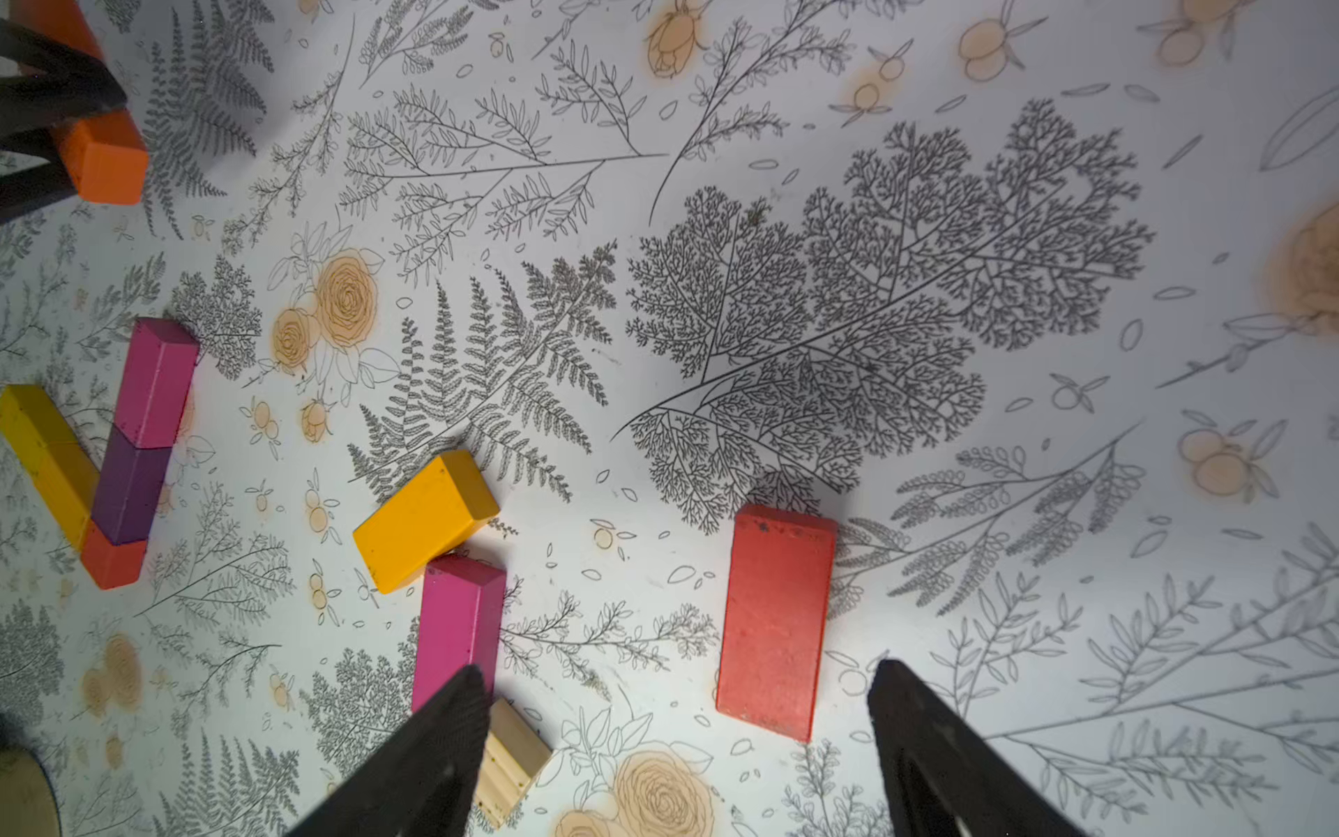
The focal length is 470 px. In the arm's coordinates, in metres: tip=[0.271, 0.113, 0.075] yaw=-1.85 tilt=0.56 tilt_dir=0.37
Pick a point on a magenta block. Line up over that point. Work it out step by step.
Magenta block: pixel (462, 585)
Where the gripper would land: (737, 595)
Gap right in the image ≈ -0.106 m
Gap up in the image ≈ -0.011 m (measured in the arm's xy plane; from this camera angle, the point appears above the landing spot)
Image right, in the arm's axes = (cos(yaw), sin(yaw)) = (cos(-1.85), sin(-1.85)) = (-0.276, -0.961)
Image up, in the arm's axes = (-sin(yaw), cos(yaw)) = (0.961, -0.276)
Move = gap right × image right + gap up × image up = -0.106 × (-0.276, -0.961) + (-0.011) × (0.961, -0.276) = (0.019, 0.105) m
Target = tip + move = (0.271, 0.113) + (0.019, 0.105) = (0.290, 0.218) m
Length of the move = √(0.019² + 0.105²) = 0.107 m
Lined up to begin with (within 0.02 m)? 0.107 ≥ 0.02, so no
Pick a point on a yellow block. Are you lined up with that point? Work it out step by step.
Yellow block: pixel (443, 503)
Where the gripper would land: (737, 595)
Gap right in the image ≈ -0.114 m
Gap up in the image ≈ 0.018 m
Image right, in the arm's axes = (cos(yaw), sin(yaw)) = (cos(-1.85), sin(-1.85)) = (-0.276, -0.961)
Image up, in the arm's axes = (-sin(yaw), cos(yaw)) = (0.961, -0.276)
Move = gap right × image right + gap up × image up = -0.114 × (-0.276, -0.961) + 0.018 × (0.961, -0.276) = (0.049, 0.105) m
Target = tip + move = (0.271, 0.113) + (0.049, 0.105) = (0.320, 0.218) m
Length of the move = √(0.049² + 0.105²) = 0.116 m
Lined up (within 0.02 m)? 0.116 ≥ 0.02, so no
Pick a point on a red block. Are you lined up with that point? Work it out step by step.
Red block: pixel (783, 550)
Where the gripper would land: (737, 595)
Gap right in the image ≈ 0.014 m
Gap up in the image ≈ 0.014 m
Image right, in the arm's axes = (cos(yaw), sin(yaw)) = (cos(-1.85), sin(-1.85)) = (-0.276, -0.961)
Image up, in the arm's axes = (-sin(yaw), cos(yaw)) = (0.961, -0.276)
Move = gap right × image right + gap up × image up = 0.014 × (-0.276, -0.961) + 0.014 × (0.961, -0.276) = (0.010, -0.017) m
Target = tip + move = (0.271, 0.113) + (0.010, -0.017) = (0.281, 0.096) m
Length of the move = √(0.010² + (-0.017)²) = 0.01972 m
Lined up (within 0.02 m)? 0.01972 < 0.02, so yes
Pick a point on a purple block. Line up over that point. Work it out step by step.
Purple block: pixel (132, 475)
Where the gripper would land: (737, 595)
Gap right in the image ≈ -0.335 m
Gap up in the image ≈ 0.016 m
Image right, in the arm's axes = (cos(yaw), sin(yaw)) = (cos(-1.85), sin(-1.85)) = (-0.276, -0.961)
Image up, in the arm's axes = (-sin(yaw), cos(yaw)) = (0.961, -0.276)
Move = gap right × image right + gap up × image up = -0.335 × (-0.276, -0.961) + 0.016 × (0.961, -0.276) = (0.108, 0.318) m
Target = tip + move = (0.271, 0.113) + (0.108, 0.318) = (0.379, 0.431) m
Length of the move = √(0.108² + 0.318²) = 0.336 m
Lined up to begin with (within 0.02 m)? 0.336 ≥ 0.02, so no
